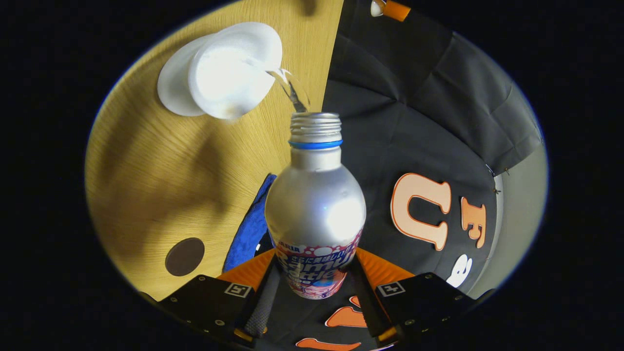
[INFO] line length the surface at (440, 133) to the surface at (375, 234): 56.4 centimeters.
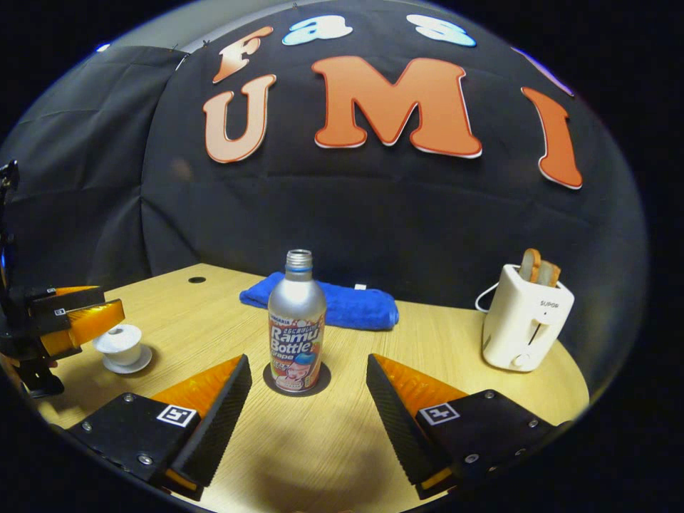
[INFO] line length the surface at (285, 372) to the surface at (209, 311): 24.7 centimeters.
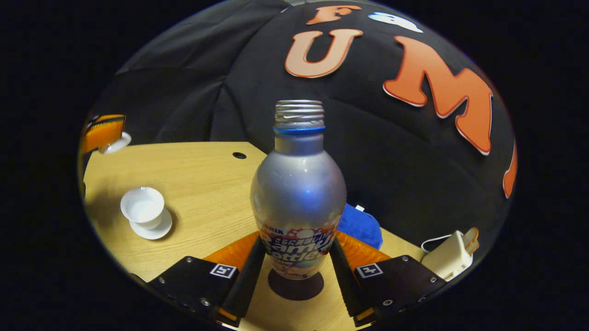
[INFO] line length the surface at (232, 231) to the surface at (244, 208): 6.2 centimeters.
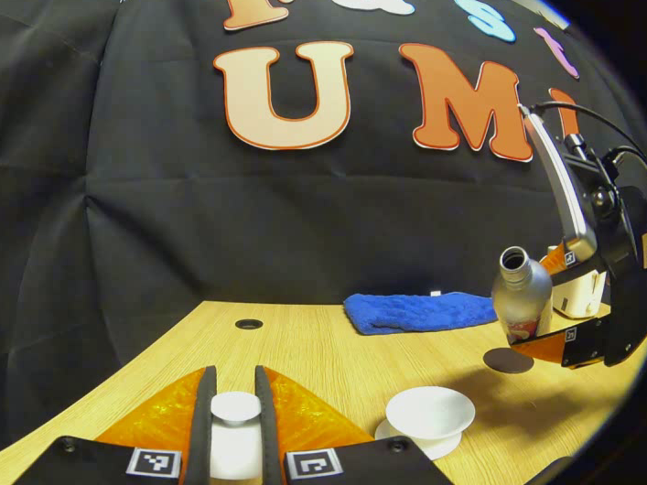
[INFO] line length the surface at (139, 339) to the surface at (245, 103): 74.2 centimeters.
